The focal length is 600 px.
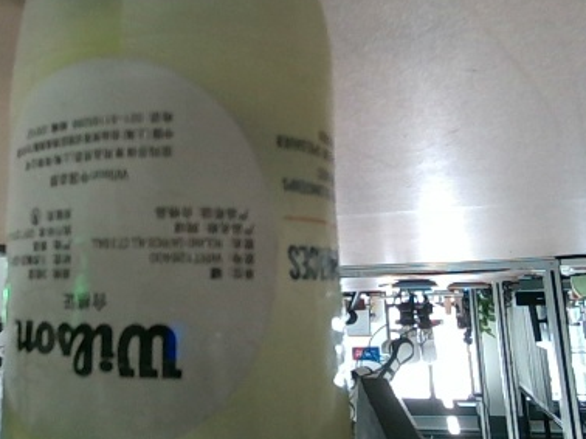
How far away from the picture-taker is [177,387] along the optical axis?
0.101 meters

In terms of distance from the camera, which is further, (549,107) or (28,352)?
(549,107)

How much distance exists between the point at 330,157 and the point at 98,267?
5.4 centimetres

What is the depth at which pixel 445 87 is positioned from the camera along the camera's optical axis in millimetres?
238

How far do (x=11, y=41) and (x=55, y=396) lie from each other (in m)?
0.116

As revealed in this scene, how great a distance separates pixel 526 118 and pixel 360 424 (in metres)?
0.188

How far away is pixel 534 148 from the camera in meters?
0.347

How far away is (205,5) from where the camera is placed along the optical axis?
11.1 cm

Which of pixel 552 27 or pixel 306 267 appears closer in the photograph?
pixel 306 267

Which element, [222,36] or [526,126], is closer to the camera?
[222,36]

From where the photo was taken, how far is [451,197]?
0.496 metres

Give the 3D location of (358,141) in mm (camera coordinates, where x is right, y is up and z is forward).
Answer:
(32, 40, 309)

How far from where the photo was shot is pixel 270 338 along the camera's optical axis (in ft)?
0.354

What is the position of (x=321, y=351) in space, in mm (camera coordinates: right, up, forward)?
(5, -25, 116)

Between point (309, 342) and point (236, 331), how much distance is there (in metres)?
0.016

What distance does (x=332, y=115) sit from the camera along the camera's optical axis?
13.5cm

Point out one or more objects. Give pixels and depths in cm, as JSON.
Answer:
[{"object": "can", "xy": [175, 269], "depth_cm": 10.3}]

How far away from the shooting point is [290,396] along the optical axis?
10.9cm
